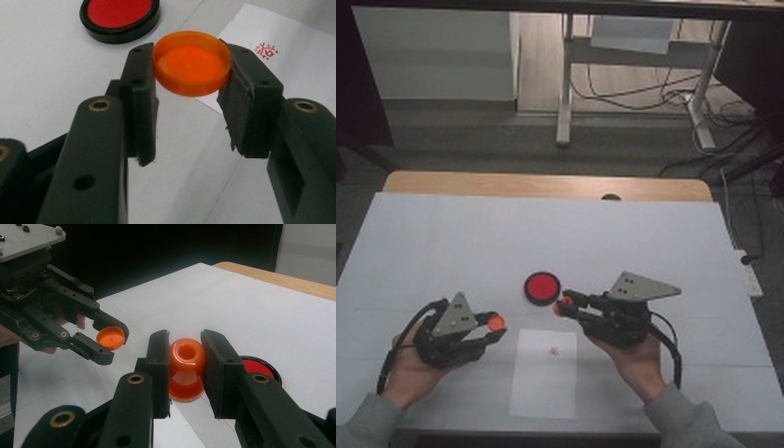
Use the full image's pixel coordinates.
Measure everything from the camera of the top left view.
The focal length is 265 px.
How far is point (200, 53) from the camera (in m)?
0.088
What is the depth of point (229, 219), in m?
0.145
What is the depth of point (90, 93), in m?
0.196
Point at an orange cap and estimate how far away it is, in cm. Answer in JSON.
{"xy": [192, 61], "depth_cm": 8.5}
